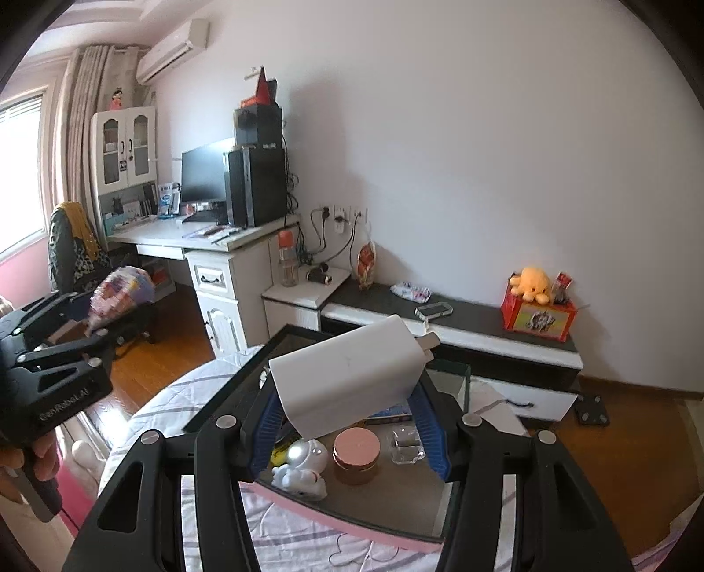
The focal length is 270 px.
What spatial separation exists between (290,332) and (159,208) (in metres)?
2.079

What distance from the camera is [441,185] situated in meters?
1.059

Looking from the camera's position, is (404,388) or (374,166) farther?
(374,166)

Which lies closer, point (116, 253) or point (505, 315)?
point (505, 315)

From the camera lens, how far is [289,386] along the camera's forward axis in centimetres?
8.2

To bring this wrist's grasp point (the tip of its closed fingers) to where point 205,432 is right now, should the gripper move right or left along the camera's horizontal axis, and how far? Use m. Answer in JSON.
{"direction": "left", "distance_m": 0.043}

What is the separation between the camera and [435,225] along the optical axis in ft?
3.766

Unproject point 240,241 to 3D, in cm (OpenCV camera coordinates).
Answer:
(-42.1, -23.9, 100.6)

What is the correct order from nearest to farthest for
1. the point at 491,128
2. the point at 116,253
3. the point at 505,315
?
the point at 491,128, the point at 505,315, the point at 116,253

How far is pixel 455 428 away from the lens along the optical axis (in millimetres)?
72

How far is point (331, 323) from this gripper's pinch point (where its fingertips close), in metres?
1.028

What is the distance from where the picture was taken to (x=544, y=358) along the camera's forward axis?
836 mm

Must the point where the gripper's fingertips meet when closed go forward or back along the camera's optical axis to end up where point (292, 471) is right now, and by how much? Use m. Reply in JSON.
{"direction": "forward", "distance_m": 0.075}

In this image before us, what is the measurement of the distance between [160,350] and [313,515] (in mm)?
1735

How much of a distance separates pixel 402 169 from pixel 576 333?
124.0cm

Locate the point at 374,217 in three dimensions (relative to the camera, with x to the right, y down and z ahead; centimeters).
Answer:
(13.5, -40.1, 124.0)

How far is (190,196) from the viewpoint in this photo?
1411 millimetres

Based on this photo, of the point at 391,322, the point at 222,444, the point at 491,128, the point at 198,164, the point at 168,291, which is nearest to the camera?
the point at 222,444

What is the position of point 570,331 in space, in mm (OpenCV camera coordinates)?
(1176, 156, 1061)

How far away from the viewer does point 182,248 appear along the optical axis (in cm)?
105.9

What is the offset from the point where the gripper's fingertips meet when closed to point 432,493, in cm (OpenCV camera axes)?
(8.8, 16.2, 9.0)

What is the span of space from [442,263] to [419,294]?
182mm

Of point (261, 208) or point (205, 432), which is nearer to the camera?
point (205, 432)

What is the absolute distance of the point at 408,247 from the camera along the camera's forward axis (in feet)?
4.077

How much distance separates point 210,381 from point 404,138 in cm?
116.3

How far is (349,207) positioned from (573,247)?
3.674ft

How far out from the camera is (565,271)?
0.969 metres
